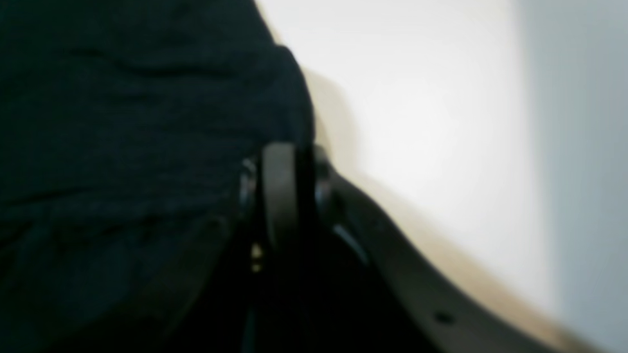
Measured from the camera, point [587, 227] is twelve centimetres away.
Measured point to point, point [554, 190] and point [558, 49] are five centimetres apart.
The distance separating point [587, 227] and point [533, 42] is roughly seven centimetres.
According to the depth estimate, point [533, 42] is fourteen centimetres from the camera.
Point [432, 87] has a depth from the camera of fourteen centimetres.
